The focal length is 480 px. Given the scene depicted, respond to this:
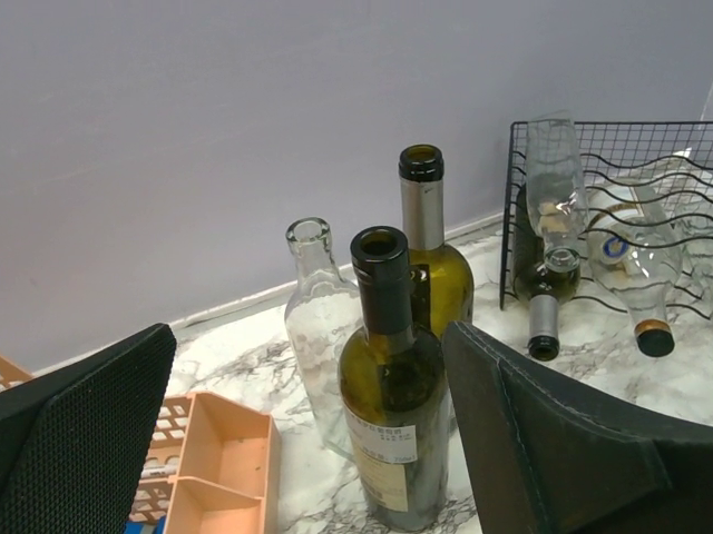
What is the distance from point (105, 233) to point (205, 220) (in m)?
0.113

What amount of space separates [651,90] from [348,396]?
0.677m

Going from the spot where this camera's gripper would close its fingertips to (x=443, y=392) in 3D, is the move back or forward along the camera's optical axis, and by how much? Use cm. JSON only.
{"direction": "forward", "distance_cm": 15.7}

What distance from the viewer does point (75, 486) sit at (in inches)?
3.44

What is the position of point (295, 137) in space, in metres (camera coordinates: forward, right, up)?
(0.549, -0.070, 0.148)

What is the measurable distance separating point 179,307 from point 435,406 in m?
0.441

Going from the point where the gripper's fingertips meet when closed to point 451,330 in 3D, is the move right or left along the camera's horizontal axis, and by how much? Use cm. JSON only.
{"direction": "right", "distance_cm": 4.3}

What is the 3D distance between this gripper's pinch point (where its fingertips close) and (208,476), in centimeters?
35.3

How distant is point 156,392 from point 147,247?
480 millimetres

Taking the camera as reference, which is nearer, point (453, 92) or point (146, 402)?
point (146, 402)

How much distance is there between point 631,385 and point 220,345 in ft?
1.507

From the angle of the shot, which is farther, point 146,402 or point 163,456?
point 163,456

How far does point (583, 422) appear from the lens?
76mm

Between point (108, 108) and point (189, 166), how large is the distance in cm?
9.8

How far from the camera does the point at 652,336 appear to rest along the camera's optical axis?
1.483 ft

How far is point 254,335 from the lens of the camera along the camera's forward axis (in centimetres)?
60.4

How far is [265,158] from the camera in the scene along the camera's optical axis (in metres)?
0.551

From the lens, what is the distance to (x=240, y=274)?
63.7 cm

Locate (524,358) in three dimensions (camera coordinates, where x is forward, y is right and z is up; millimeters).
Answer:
(112, 38, -21)

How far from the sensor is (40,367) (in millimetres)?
608

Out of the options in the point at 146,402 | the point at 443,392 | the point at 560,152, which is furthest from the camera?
the point at 560,152

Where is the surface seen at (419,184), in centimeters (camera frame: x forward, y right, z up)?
(30.7, 3.9, 5.2)

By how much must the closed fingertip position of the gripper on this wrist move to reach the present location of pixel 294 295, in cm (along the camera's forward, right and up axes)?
(20.6, -3.1, 0.0)

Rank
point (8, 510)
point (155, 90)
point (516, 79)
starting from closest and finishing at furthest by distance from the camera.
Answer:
1. point (8, 510)
2. point (155, 90)
3. point (516, 79)

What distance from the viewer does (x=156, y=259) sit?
57.8 cm

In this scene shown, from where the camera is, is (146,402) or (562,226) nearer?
(146,402)

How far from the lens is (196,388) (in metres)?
0.550
